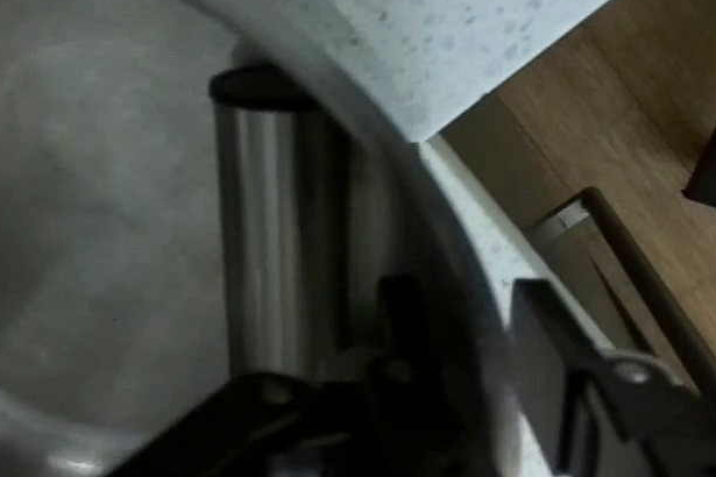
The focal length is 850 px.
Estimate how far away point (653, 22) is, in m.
1.048
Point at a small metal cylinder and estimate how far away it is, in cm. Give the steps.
Location: (281, 143)
Endpoints: (221, 226), (344, 217)
Size in pixels = sqrt((344 - 221)^2 + (226 - 217)^2) = 123 px
Actual size: about 2.7 cm
Depth = focal length * actual size / size in pixels = 850 * 2.7 / 123 = 18.7 cm
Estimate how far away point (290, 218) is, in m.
0.179
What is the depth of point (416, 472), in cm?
9.6
